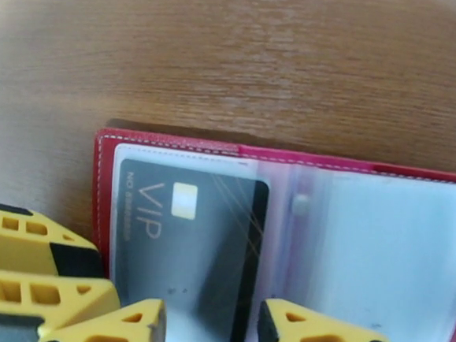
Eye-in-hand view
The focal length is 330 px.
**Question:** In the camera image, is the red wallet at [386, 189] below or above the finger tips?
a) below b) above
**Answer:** b

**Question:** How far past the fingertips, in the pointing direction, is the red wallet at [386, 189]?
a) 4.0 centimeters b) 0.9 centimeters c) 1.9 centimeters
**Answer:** c

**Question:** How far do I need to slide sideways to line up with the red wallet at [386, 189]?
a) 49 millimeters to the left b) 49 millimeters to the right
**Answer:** b

